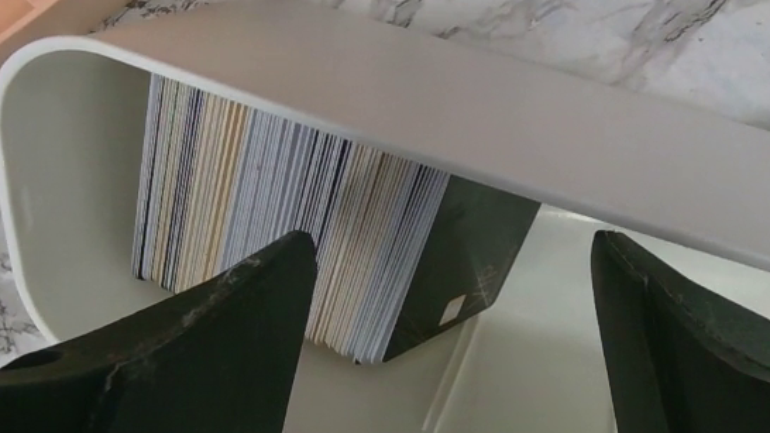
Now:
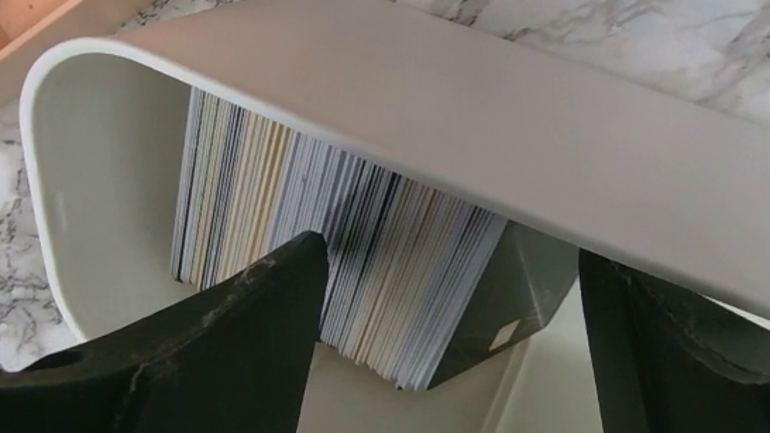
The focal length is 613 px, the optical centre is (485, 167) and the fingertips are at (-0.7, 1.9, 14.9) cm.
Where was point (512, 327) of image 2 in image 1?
[459, 303]
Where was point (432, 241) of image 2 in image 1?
[379, 216]
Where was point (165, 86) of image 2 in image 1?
[126, 85]
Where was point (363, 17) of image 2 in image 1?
[309, 19]
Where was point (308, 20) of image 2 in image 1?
[258, 21]
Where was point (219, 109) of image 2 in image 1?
[178, 99]
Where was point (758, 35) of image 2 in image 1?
[655, 23]
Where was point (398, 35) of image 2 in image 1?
[343, 34]
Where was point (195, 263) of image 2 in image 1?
[156, 259]
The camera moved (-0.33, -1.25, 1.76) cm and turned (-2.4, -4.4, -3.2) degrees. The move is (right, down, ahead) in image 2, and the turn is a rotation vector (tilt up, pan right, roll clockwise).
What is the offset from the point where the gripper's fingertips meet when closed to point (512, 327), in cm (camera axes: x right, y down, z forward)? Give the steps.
Match in image 1: (459, 303)
Lens distortion: small
Without the rotation = (459, 303) rotated by (2.4, 4.4, 3.2) degrees = (499, 276)
Disparity in y = 276 - 327 = -51 px
Pixels from centre = 276 - 167 = 109 px
Depth = (focal length × move down - pixels from centre × move ahead) / disparity = (613 × (-1.25) - 109 × 1.76) / (-51) = (-766.25 - 191.84) / (-51) = -958.09 / (-51) = 18.8 cm
Right of the camera = (x - centre x) × depth / focal length = (512 - 485) × 18.8 / 613 = 0.8 cm
Down from the camera = (y - centre y) × depth / focal length = (327 - 167) × 18.8 / 613 = 4.9 cm
From the fingertips = (right, down, depth) - fingertips = (0.8, 4.9, 18.8) - (-0.7, 1.9, 14.9) = (1.5, 3.0, 3.9) cm
Between the fingers? no
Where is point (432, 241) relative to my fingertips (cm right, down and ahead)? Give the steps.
Match in image 1: (379, 216)
Lens distortion: small
Without the rotation = (379, 216) rotated by (2.4, 4.4, 3.2) degrees = (425, 185)
Disparity in y = 185 - 241 = -56 px
Pixels from centre = 185 - 167 = 18 px
Depth = (focal length × move down - pixels from centre × move ahead) / disparity = (613 × (-1.25) - 18 × 1.76) / (-56) = (-766.25 - 31.68) / (-56) = -797.93 / (-56) = 14.2 cm
Right of the camera = (x - centre x) × depth / focal length = (432 - 485) × 14.2 / 613 = -1.2 cm
Down from the camera = (y - centre y) × depth / focal length = (241 - 167) × 14.2 / 613 = 1.7 cm
From the fingertips = (right, down, depth) - fingertips = (-1.2, 1.7, 14.2) - (-0.7, 1.9, 14.9) = (-0.5, -0.2, -0.7) cm
Between the fingers? yes
